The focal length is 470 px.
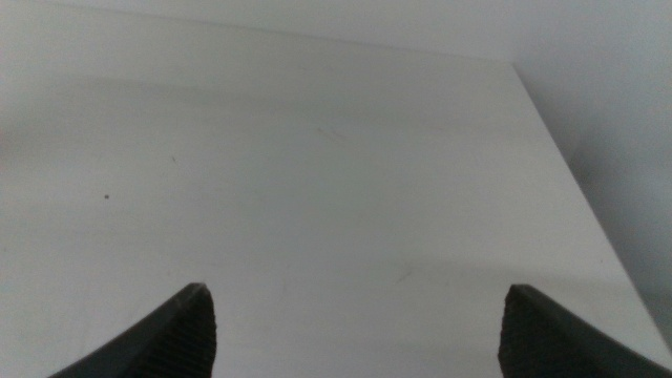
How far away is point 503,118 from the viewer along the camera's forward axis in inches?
20.01

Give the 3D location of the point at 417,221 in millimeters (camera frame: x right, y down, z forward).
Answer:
(62, 25, 363)

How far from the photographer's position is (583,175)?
2.150 feet

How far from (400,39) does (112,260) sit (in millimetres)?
446

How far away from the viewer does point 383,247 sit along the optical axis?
337 millimetres

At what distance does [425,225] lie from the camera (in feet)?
1.185

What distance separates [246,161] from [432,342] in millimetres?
208

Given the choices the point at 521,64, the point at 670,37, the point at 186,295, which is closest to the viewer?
the point at 186,295

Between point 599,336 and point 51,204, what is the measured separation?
0.342 m

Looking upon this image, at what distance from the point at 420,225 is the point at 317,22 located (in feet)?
1.133

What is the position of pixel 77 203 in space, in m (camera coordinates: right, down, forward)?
(-0.180, 0.010, 0.332)

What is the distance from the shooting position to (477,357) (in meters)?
0.276

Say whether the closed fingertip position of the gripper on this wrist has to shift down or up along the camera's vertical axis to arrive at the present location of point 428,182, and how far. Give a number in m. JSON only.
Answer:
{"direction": "up", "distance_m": 0.037}

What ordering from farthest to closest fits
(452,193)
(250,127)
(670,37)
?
(670,37), (250,127), (452,193)

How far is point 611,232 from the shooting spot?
585 mm

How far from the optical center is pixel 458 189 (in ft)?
1.316

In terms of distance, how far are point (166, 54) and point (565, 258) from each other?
440 millimetres

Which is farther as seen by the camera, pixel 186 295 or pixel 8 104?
pixel 8 104

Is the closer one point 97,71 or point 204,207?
point 204,207

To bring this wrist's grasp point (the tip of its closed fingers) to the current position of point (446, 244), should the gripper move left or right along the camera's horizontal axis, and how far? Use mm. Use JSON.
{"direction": "right", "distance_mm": 74}

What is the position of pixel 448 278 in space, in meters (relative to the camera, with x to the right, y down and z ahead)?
(0.076, 0.061, 0.321)

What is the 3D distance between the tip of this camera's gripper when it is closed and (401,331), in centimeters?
17.7

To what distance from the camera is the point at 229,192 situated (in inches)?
14.26

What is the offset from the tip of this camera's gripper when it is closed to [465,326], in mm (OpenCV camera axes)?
(73, 53, 174)

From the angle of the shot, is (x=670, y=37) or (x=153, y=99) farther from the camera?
(x=670, y=37)

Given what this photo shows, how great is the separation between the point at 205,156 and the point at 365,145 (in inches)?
5.60

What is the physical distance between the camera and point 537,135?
0.487 metres
